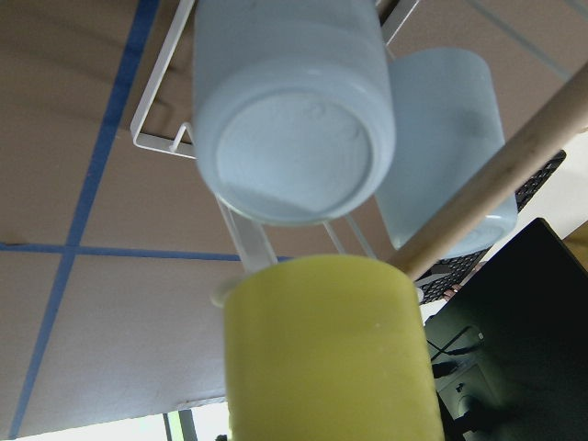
[request] In terms of distance to the camera, which is greater: the wooden rod at (x=496, y=175) or the yellow cup at (x=326, y=359)?
[reply] wooden rod
[request] Figure out whether the spot at (x=533, y=138) or the spot at (x=533, y=424) is nearer the camera.
[reply] spot at (x=533, y=138)
[request] Please report the distance between the lens and the spot at (x=263, y=21). [cm] Number only.
[reply] 10.4
[request] Which one is farther, camera-wise: the spot at (x=392, y=28) or the spot at (x=202, y=336)?
[reply] spot at (x=202, y=336)
[request] Along the viewing direction, how far away is the spot at (x=76, y=41)? [cm] Number only.
[reply] 22.3
[request] Work out how far the spot at (x=457, y=369) is from the camera's viewpoint. [cm] Number only.
[reply] 66.0
